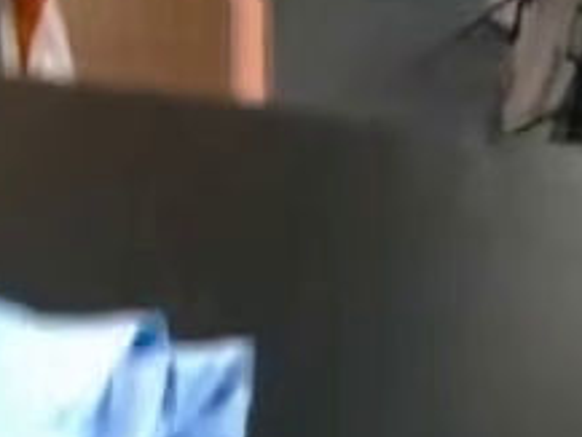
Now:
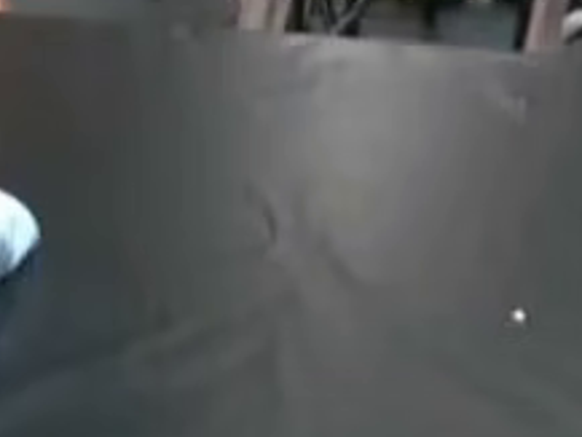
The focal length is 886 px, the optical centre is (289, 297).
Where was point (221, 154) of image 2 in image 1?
[535, 357]
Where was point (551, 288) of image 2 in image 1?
out of view
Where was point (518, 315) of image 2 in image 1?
out of view
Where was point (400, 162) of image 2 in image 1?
out of view
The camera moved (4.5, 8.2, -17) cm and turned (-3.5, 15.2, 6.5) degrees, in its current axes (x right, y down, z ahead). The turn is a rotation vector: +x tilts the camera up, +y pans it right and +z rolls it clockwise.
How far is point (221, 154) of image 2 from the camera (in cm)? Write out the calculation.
Same point in image 1: (535, 357)
Lens distortion: small
With the camera's turn undone = (535, 357) rotated by (3.5, -15.2, -6.5) degrees = (296, 287)
Parallax in y = 287 - 154 = 133 px
Pixels from centre = 287 - 297 = -10 px
Depth = (focal length × move down - pixels from centre × move ahead) / parallax = (886 × 8.2 - (-10) × (-17)) / 133 = (7265.2 - 170) / 133 = 7095.2 / 133 = 53.3 cm
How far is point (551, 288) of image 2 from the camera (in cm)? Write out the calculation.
Same point in image 1: out of view, so can't triangulate
Depth ≈ 44.2 cm
